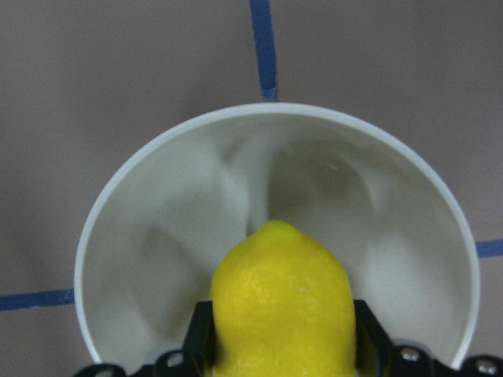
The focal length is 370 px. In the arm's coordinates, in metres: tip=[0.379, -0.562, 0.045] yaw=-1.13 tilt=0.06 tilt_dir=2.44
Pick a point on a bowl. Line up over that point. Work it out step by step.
Bowl: pixel (164, 228)
Spot straight below the gripper: (279, 319)
Error right in the image ≈ -0.057 m
Error up in the image ≈ 0.034 m
Image right, in the arm's axes = (cos(yaw), sin(yaw)) = (cos(-1.13), sin(-1.13)) = (0.427, -0.904)
Image up, in the arm's axes = (-sin(yaw), cos(yaw)) = (0.904, 0.427)
Move = error right * image right + error up * image up = -0.057 * (0.427, -0.904) + 0.034 * (0.904, 0.427) = (0.006, 0.066) m
Goal = tip + move = (0.379, -0.562) + (0.006, 0.066) = (0.385, -0.496) m
Distance to move = sqrt(0.006^2 + 0.066^2) = 0.066 m
Lined up before the move (within 0.02 m)? 0.066 >= 0.02, so no
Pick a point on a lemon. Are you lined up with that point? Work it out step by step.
Lemon: pixel (279, 301)
Spot straight below the gripper: (279, 319)
Error right in the image ≈ 0.000 m
Error up in the image ≈ 0.021 m
Image right, in the arm's axes = (cos(yaw), sin(yaw)) = (cos(-1.13), sin(-1.13)) = (0.427, -0.904)
Image up, in the arm's axes = (-sin(yaw), cos(yaw)) = (0.904, 0.427)
Move = error right * image right + error up * image up = 0.000 * (0.427, -0.904) + 0.021 * (0.904, 0.427) = (0.019, 0.009) m
Goal = tip + move = (0.379, -0.562) + (0.019, 0.009) = (0.398, -0.553) m
Distance to move = sqrt(0.019^2 + 0.009^2) = 0.021 m
Lined up (within 0.02 m)? 0.021 >= 0.02, so no
